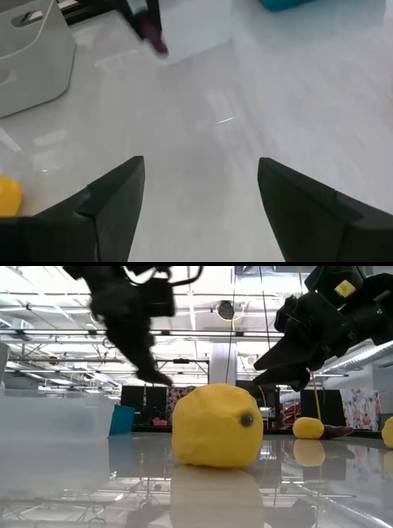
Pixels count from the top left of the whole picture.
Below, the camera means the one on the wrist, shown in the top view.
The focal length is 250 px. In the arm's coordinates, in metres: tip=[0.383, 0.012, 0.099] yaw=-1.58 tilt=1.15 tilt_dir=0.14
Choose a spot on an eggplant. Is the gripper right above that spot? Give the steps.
Eggplant: at (156, 38)
Spot straight below the gripper: (239, 243)
Gap right in the image ~ -0.032 m
Gap up in the image ~ 0.131 m
Image right, in the arm's axes = (cos(yaw), sin(yaw)) = (cos(-1.58), sin(-1.58)) = (-0.009, -1.000)
Image up, in the arm's axes = (-sin(yaw), cos(yaw)) = (1.000, -0.009)
Move = gap right * image right + gap up * image up = -0.032 * (-0.009, -1.000) + 0.131 * (1.000, -0.009) = (0.131, 0.031) m
Goal = tip + move = (0.383, 0.012) + (0.131, 0.031) = (0.514, 0.043) m
Distance to move = sqrt(0.131**2 + 0.031**2) = 0.135 m
Lined up (within 0.02 m)? 0.135 >= 0.02, so no
